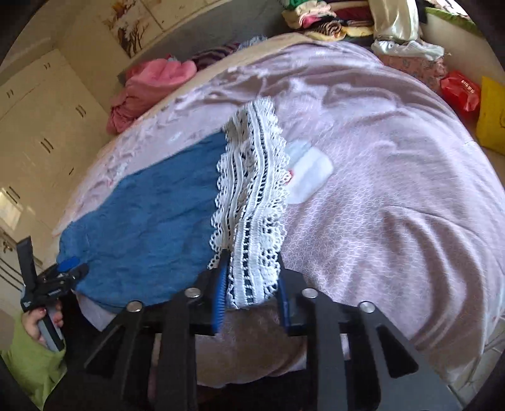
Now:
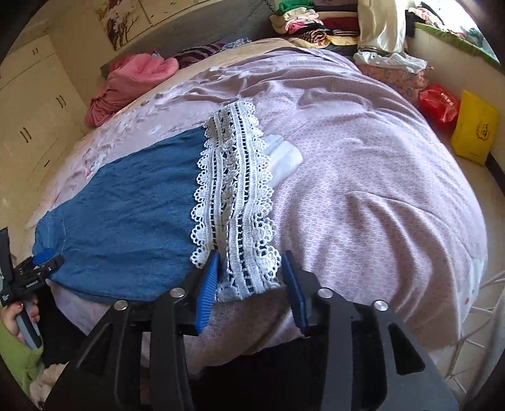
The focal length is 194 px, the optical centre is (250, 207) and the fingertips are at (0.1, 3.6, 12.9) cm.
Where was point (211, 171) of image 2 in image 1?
[231, 175]
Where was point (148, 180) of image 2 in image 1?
[168, 190]
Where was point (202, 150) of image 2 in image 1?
[221, 154]
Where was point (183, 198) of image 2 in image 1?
[204, 205]
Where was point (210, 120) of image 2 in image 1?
[229, 122]
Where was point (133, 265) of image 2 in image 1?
[152, 276]
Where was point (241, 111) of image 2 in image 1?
[259, 109]
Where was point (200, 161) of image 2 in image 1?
[219, 164]
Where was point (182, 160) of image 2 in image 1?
[202, 166]
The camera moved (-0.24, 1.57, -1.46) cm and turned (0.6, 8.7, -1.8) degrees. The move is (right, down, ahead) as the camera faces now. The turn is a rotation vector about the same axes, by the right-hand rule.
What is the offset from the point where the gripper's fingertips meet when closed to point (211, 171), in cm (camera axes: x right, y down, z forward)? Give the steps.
Same point in image 1: (231, 175)
Lens distortion: small
Corrected for the turn = (231, 175) rotated by (-0.6, -8.7, 1.8) degrees = (202, 175)
Shift in x = 202 − 211 = -9 px, too small to triangulate
Depth ≈ 17.6 cm
Right of the camera ≈ -3.7 cm
Down from the camera ≈ -3.3 cm
From the fingertips = (right, down, depth) − fingertips = (-3.7, -3.3, 17.6) − (0.1, 3.6, 12.9) = (-3.8, -6.9, 4.7) cm
Would closing now pinch that exact spot? no
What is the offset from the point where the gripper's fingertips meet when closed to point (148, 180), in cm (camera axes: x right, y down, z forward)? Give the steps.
Same point in image 1: (168, 190)
Lens distortion: too large to triangulate
Depth ≈ 20.7 cm
Right of the camera ≈ -12.3 cm
Down from the camera ≈ -3.1 cm
From the fingertips = (right, down, depth) − fingertips = (-12.3, -3.1, 20.7) − (0.1, 3.6, 12.9) = (-12.4, -6.7, 7.8) cm
Would closing now pinch that exact spot? no
